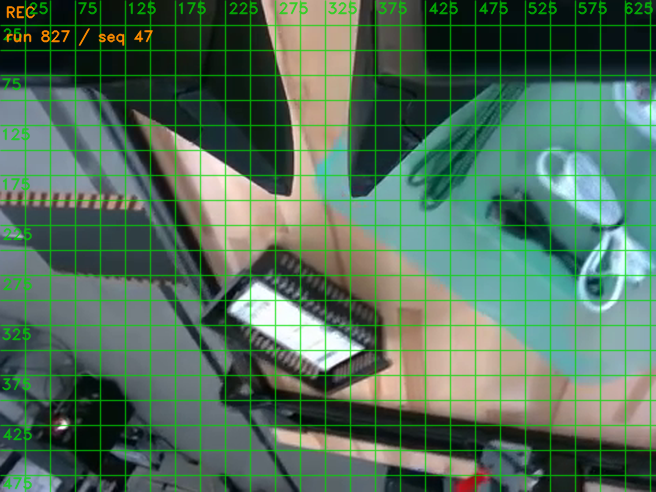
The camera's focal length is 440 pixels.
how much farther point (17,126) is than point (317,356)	1.227 m
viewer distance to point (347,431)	0.595 m
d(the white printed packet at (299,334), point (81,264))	2.067 m
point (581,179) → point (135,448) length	3.854 m
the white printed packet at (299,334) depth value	0.421 m
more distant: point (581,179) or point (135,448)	Point (135,448)
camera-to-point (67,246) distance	2.082 m
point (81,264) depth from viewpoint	2.153 m
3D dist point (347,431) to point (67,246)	1.928 m
